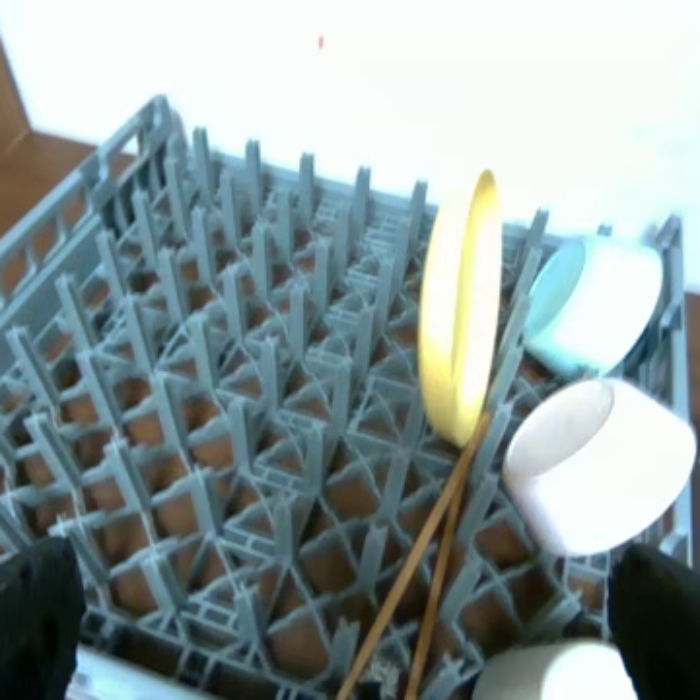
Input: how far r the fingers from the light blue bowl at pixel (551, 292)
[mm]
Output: roughly 413 mm
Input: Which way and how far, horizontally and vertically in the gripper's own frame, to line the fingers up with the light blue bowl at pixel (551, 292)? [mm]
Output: You'd move 150 mm to the right and 96 mm down.
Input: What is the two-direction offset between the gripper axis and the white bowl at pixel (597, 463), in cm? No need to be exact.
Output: Aligning the claw with the white bowl at pixel (597, 463) in the end effector's frame takes 14 cm to the right and 13 cm down.
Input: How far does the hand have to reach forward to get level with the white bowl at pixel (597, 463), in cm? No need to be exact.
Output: Close to 21 cm.
